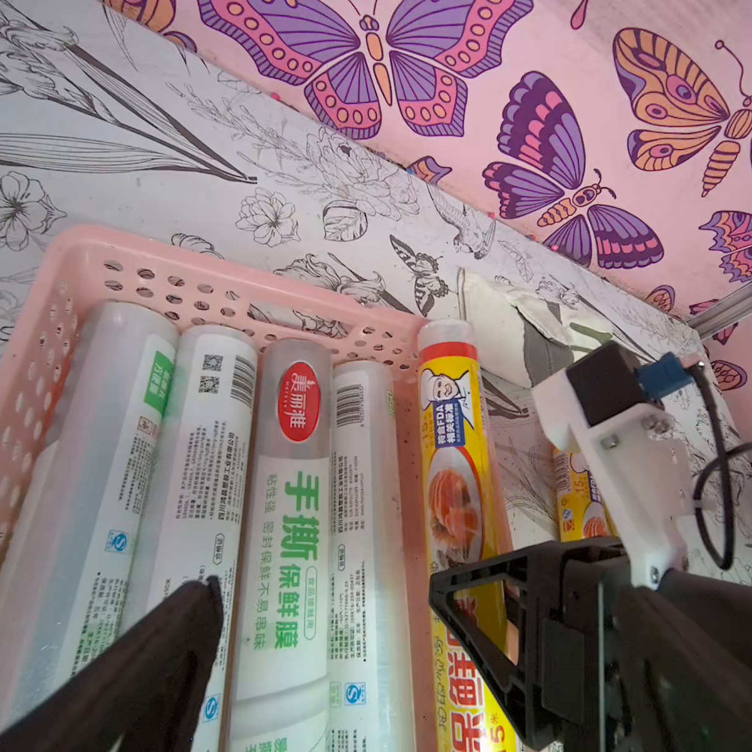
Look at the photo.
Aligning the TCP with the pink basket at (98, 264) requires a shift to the left.
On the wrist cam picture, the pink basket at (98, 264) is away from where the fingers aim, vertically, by 3.4 cm up.
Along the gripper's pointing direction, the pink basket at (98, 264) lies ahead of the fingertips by 15.6 cm.
